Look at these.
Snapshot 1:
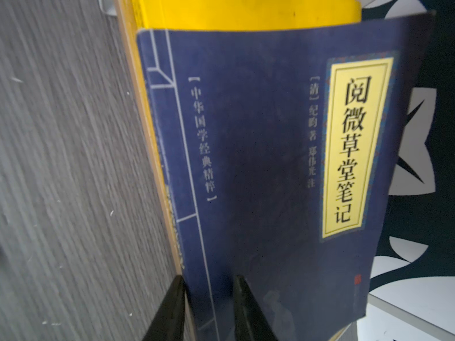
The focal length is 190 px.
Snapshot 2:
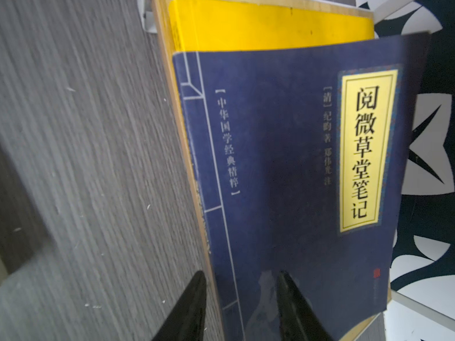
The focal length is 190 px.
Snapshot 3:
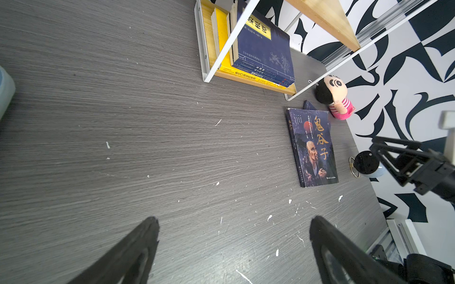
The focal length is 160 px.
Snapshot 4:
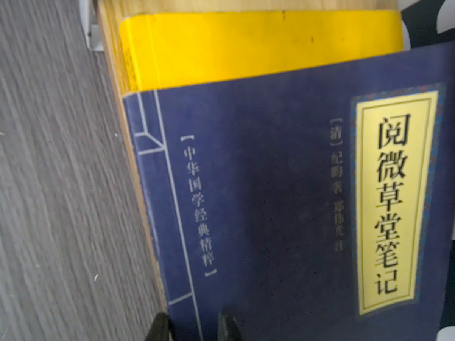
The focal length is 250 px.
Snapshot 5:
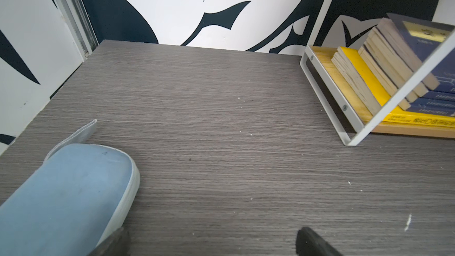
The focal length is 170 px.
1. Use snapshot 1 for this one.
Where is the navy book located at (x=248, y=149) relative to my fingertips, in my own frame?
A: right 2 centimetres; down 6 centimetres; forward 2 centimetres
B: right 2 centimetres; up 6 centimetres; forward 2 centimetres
B: right 2 centimetres; up 6 centimetres; forward 2 centimetres
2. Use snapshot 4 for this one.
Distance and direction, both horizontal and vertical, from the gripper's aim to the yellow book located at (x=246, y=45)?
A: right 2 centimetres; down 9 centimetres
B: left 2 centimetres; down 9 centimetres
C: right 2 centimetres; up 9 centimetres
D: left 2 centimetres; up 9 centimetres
C: right 2 centimetres; up 9 centimetres
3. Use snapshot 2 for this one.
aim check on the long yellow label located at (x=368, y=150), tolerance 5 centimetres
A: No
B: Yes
A: No
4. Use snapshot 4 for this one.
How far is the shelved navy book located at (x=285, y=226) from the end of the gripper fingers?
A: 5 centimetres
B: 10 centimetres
A: 5 centimetres
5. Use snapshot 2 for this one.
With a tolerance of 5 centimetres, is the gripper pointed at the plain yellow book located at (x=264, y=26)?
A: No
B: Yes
A: No
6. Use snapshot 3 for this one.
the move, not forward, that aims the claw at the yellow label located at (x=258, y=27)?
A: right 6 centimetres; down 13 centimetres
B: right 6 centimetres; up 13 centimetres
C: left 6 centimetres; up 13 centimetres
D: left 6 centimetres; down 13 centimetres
B: right 6 centimetres; up 13 centimetres
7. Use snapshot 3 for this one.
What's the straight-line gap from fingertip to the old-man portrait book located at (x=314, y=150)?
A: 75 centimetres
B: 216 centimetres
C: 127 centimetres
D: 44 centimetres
D: 44 centimetres
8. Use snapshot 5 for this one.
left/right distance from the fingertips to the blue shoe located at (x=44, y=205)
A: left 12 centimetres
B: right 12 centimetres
A: left 12 centimetres
